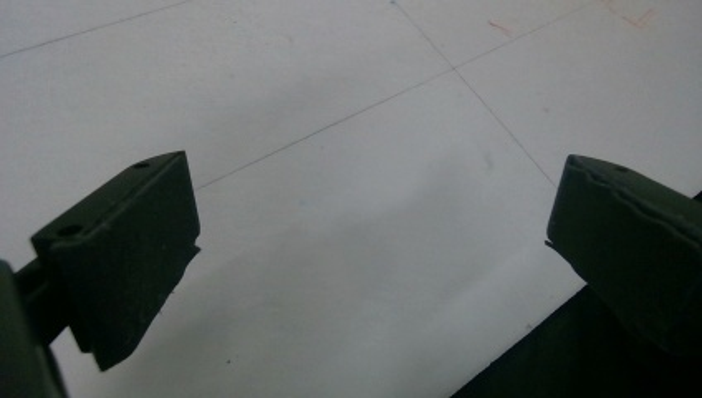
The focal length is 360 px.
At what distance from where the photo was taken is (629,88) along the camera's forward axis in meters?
0.18

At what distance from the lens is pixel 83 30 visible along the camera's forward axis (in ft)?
0.53

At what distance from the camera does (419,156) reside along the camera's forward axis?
0.15 metres

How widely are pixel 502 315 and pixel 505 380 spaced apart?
0.02 m

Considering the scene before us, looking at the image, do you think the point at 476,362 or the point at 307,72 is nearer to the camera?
the point at 476,362

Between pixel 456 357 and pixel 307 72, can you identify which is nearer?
pixel 456 357

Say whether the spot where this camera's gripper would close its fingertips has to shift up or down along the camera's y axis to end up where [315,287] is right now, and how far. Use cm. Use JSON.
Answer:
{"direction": "down", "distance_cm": 3.6}

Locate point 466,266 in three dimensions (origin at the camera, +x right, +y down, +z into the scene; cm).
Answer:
(4.4, 2.5, 13.7)

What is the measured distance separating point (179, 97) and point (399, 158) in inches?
3.82

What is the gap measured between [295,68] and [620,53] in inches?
6.82

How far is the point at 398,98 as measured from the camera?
0.535 ft

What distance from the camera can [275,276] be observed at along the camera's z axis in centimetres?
12.8

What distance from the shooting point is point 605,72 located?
7.29 inches

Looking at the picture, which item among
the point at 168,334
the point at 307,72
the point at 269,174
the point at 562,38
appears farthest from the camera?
the point at 562,38

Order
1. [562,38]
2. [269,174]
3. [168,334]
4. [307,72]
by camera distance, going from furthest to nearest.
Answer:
[562,38], [307,72], [269,174], [168,334]

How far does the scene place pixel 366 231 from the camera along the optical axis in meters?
0.14

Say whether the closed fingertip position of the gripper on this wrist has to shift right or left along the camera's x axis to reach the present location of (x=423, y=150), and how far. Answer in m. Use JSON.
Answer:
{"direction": "right", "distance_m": 0.026}

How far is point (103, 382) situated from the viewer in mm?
110

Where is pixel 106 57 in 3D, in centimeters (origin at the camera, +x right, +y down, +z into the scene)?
(-10.7, -6.2, 15.6)

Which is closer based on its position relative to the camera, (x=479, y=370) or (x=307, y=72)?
(x=479, y=370)

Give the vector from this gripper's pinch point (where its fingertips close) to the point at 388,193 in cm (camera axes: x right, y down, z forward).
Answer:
(1.0, 0.2, 3.7)

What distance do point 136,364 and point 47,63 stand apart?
13.1 centimetres

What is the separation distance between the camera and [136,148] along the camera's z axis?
5.56 inches

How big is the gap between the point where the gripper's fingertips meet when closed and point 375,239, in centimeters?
3.6

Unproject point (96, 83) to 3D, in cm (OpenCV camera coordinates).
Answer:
(-10.8, -4.9, 15.1)

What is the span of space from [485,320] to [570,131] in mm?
100

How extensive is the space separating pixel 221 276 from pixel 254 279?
12 mm
